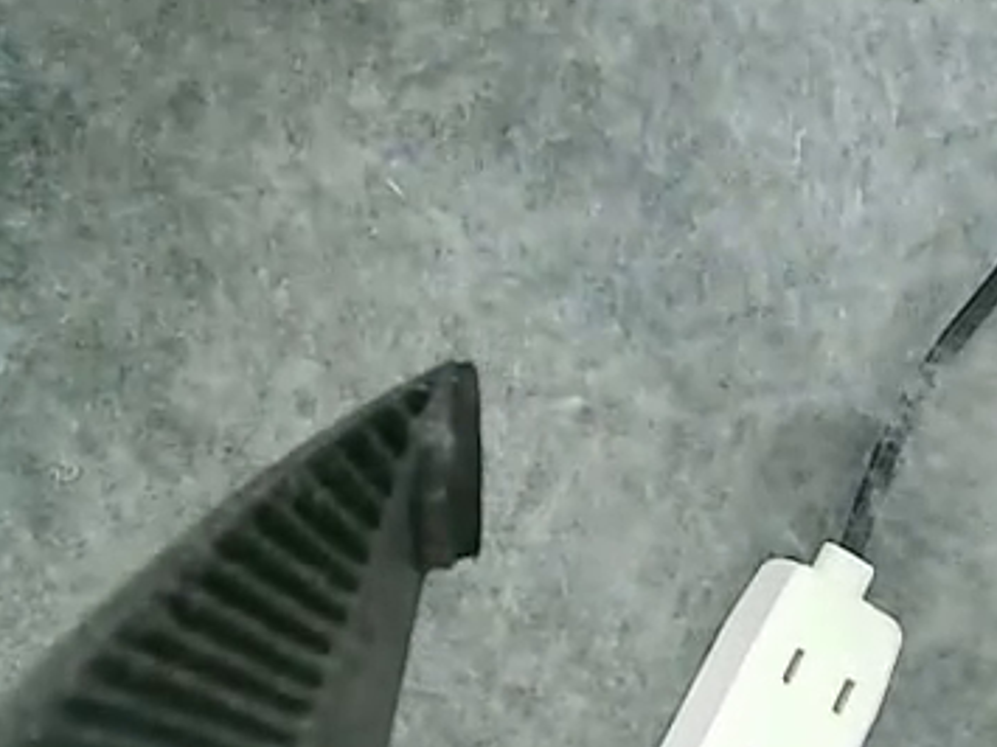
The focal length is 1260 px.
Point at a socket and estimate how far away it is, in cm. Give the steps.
Location: (784, 697)
Endpoints: (707, 650), (868, 730)
Span in pixels = √((868 - 707)² + (730 - 650)²) = 180 px
Physical span ≈ 3.4 cm
Distance from the camera = focal length × physical span / span in pixels = 1260 × 3.4 / 180 = 23.8 cm
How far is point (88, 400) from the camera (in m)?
0.240
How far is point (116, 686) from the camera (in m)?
0.085
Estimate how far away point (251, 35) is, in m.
0.251
